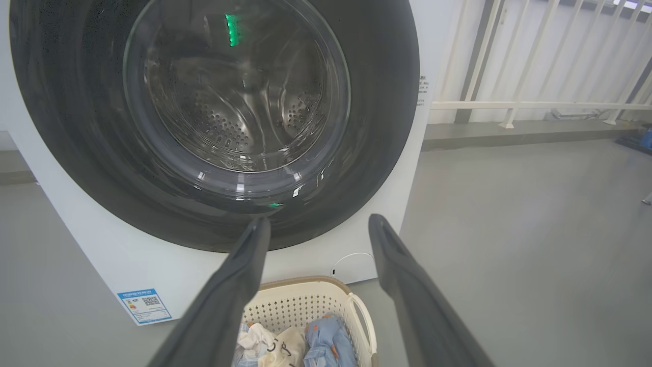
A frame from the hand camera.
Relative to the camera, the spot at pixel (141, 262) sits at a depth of 41.8 cm.
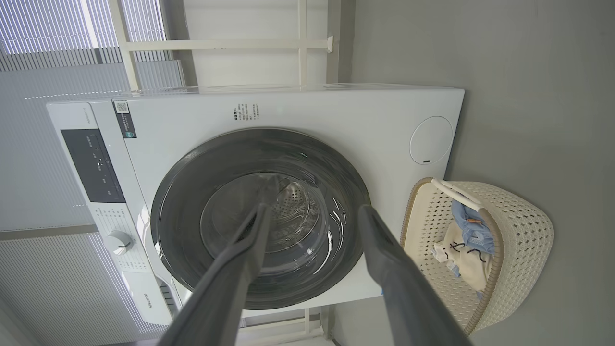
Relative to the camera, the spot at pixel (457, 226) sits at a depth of 47.7 cm.
